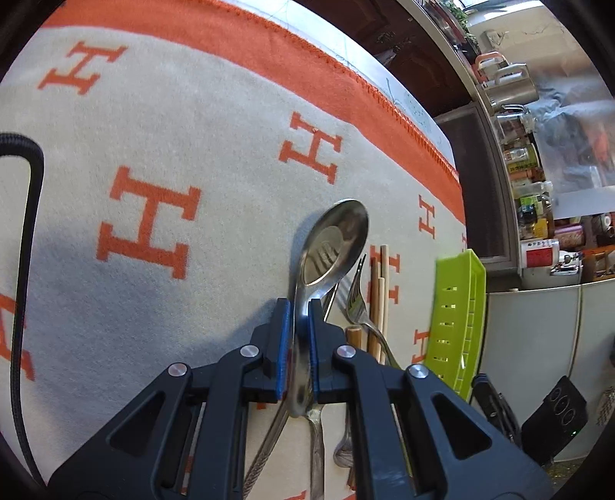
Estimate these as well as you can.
What's the length of the vector from the surface at 371,170 to the metal spoon at 334,242? [cm]
9.3cm
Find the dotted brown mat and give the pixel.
I don't see the dotted brown mat anywhere in the frame.
Any H-patterned blanket in view? Write 1 for yes and 0 for no.
1
